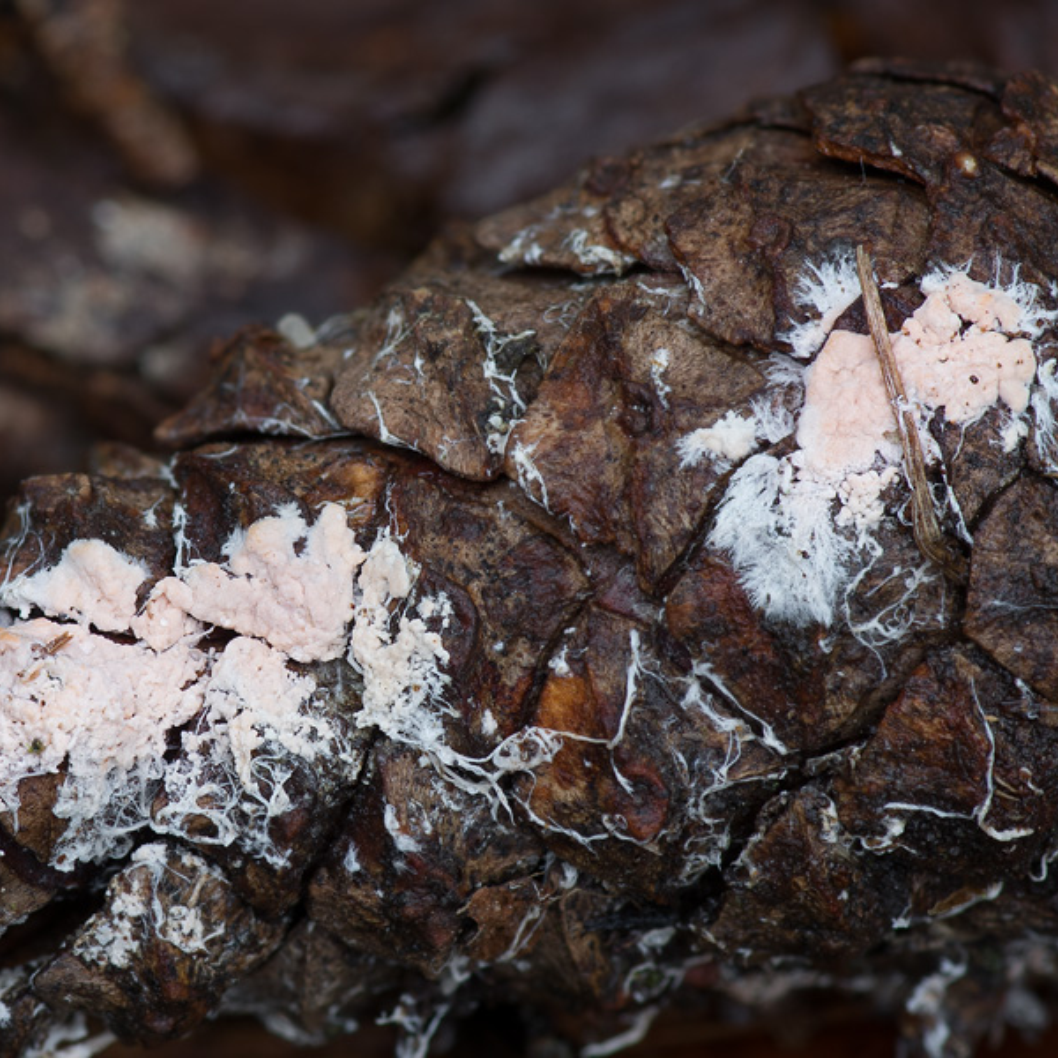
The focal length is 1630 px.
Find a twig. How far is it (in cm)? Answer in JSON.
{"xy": [905, 425], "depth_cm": 5.5}
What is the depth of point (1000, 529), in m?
0.05
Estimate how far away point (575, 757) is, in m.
0.06
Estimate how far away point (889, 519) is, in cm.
5.4
